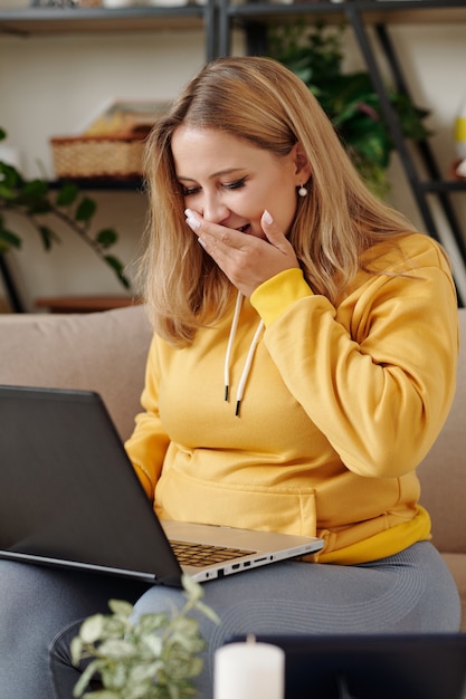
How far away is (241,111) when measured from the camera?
1.50m

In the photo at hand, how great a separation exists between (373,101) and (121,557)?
1928mm

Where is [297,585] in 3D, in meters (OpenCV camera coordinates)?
(0.08, 0.29, 1.29)

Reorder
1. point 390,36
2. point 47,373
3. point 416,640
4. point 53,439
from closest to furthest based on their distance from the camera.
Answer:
1. point 416,640
2. point 53,439
3. point 47,373
4. point 390,36

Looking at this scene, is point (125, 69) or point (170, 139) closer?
point (170, 139)

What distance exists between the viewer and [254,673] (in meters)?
0.72

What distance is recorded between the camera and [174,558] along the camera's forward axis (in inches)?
45.8

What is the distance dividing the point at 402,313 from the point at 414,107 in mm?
1673

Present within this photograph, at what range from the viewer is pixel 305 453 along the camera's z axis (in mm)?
1441

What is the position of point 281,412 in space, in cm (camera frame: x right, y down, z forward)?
(7, 9, 144)

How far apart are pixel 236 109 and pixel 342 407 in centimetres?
47

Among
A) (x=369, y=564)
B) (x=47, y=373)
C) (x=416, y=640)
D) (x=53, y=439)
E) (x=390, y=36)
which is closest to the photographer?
(x=416, y=640)

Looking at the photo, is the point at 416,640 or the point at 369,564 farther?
the point at 369,564

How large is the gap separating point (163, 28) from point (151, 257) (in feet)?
5.22

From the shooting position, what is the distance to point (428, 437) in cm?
135

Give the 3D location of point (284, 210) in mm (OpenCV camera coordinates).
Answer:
(75, -203, 1537)

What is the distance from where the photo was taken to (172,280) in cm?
168

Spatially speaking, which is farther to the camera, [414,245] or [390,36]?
[390,36]

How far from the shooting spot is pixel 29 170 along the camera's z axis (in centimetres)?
328

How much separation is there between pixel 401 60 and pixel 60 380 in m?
1.60

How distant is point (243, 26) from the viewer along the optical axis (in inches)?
118

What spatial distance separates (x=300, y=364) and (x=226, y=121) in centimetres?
38

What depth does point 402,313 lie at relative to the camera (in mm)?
1380
